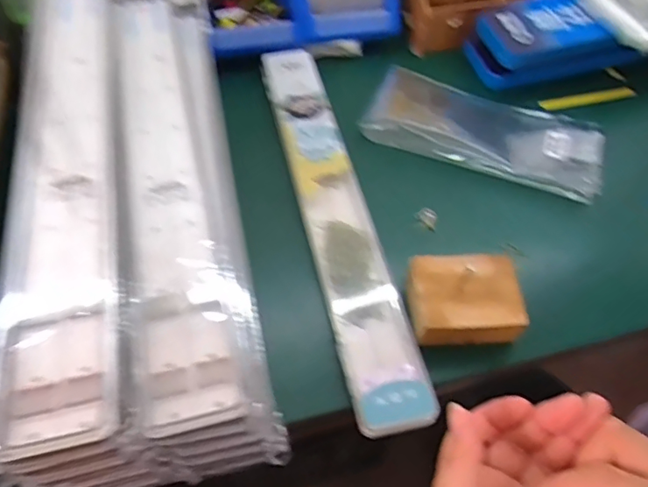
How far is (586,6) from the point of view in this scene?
0.595m

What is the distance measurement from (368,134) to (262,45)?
0.589ft

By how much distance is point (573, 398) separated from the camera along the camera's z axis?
0.836 ft

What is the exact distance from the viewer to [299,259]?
517 millimetres

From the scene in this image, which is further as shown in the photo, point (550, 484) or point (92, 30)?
point (92, 30)

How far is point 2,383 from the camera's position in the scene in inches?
10.19

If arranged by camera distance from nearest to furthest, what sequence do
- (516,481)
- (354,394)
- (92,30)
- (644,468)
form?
(644,468)
(516,481)
(354,394)
(92,30)

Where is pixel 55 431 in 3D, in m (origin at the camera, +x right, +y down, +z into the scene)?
(-0.131, 0.091, 0.253)

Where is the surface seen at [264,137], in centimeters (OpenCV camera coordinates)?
(-6.6, -11.9, 57.9)

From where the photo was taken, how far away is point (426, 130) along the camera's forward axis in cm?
55.8

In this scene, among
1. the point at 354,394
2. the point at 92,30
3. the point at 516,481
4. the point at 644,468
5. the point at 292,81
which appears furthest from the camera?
the point at 292,81

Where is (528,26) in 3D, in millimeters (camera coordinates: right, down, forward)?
(233, -247, 592)

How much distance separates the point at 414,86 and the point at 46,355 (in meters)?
0.488

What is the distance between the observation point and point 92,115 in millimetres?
402

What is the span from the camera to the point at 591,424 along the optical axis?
0.824 feet

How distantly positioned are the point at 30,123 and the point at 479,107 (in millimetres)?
457

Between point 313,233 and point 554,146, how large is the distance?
0.276 meters

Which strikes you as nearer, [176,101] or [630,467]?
[630,467]

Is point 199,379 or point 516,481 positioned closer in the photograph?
point 516,481

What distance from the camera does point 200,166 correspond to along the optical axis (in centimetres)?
39.2

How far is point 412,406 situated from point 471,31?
46.4 cm

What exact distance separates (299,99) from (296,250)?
6.75 inches

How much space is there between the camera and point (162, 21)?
48.4 cm
